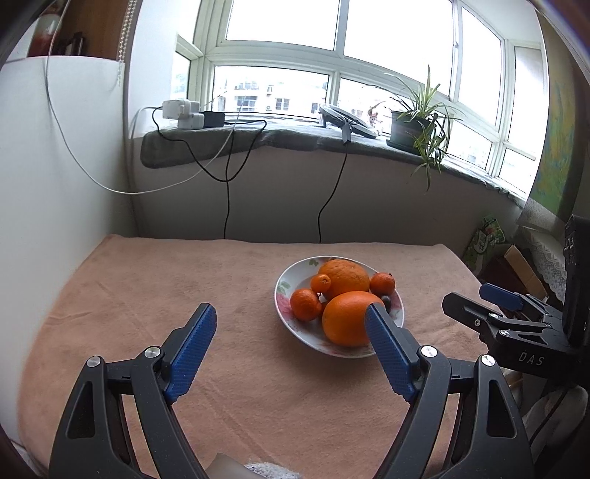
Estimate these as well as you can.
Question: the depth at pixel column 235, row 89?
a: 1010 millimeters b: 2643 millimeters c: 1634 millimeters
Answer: a: 1010 millimeters

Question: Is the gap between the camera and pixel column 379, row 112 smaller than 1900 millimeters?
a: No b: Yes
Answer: b: Yes

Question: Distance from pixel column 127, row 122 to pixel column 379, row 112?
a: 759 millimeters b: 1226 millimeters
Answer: b: 1226 millimeters

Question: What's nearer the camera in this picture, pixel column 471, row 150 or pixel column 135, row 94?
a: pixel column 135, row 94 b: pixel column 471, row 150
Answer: a: pixel column 135, row 94

